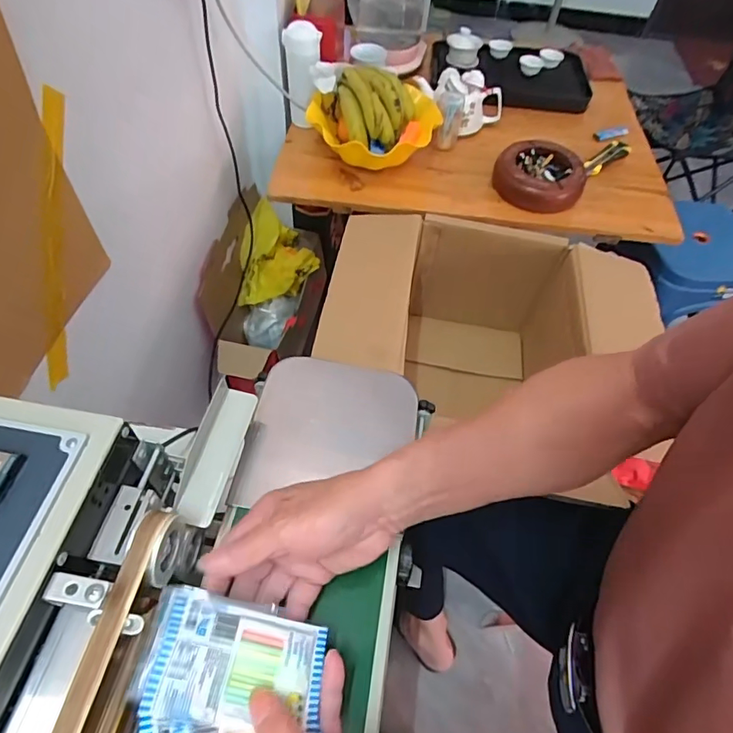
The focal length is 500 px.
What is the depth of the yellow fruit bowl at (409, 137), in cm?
93.8
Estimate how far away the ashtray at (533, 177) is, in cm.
94.3
